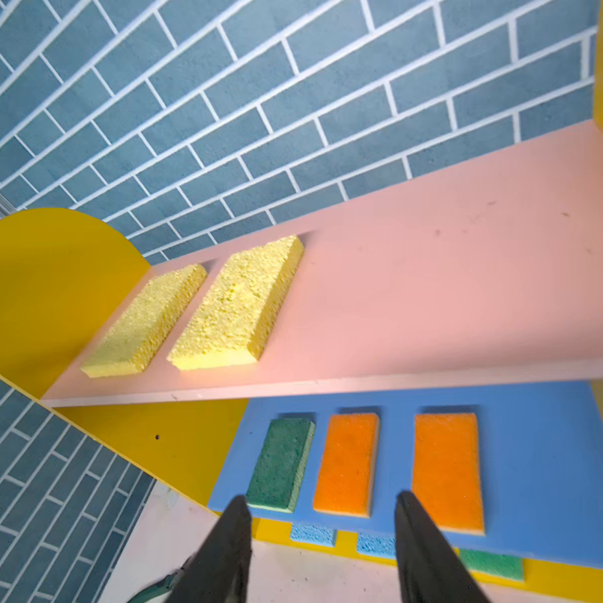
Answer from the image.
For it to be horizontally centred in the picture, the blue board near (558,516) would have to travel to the left.
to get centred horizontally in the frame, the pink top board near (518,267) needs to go left.
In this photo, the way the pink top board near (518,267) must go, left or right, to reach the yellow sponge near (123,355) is left.
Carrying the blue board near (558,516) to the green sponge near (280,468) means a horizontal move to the left in the frame.
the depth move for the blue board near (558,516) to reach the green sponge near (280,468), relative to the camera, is farther
